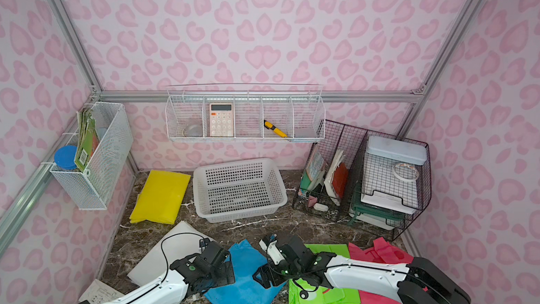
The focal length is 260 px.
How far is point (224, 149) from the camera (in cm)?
119.2
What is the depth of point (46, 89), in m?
0.73
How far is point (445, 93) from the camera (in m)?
0.89
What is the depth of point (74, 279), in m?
0.85
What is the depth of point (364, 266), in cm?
55.3
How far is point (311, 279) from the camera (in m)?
0.64
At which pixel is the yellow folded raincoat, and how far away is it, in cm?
(160, 198), 112.3 cm
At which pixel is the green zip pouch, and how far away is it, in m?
(356, 208), 0.959 m
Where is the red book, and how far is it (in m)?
(336, 182), 1.082 m
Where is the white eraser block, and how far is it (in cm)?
(318, 207), 104.5 cm
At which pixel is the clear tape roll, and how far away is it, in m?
(192, 130), 0.940 m
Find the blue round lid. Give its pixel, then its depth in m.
(65, 153), 0.667 m
